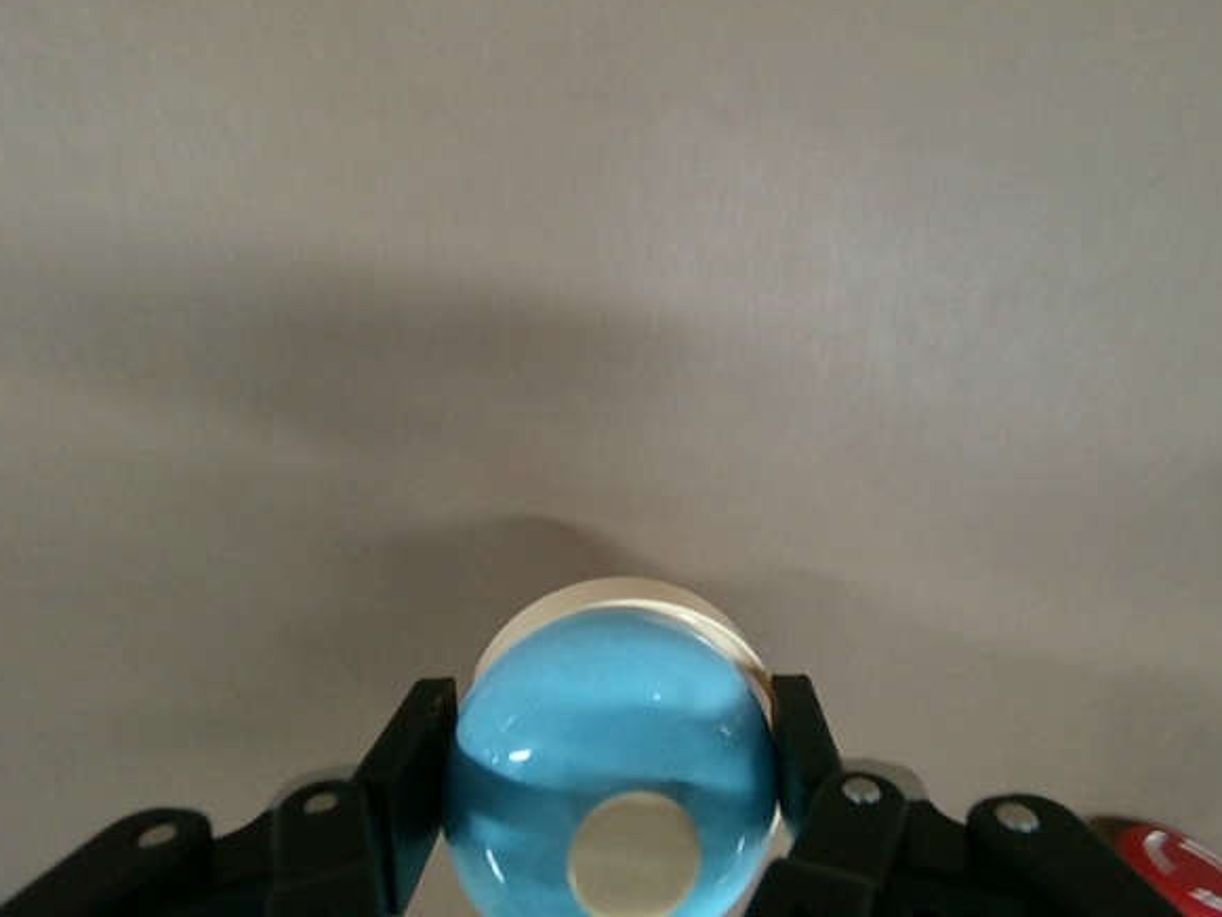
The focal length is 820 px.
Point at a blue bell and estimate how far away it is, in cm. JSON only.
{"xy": [615, 760], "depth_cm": 12.4}
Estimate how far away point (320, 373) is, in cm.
20.6
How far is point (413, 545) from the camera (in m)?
0.212
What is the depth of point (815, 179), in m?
0.204
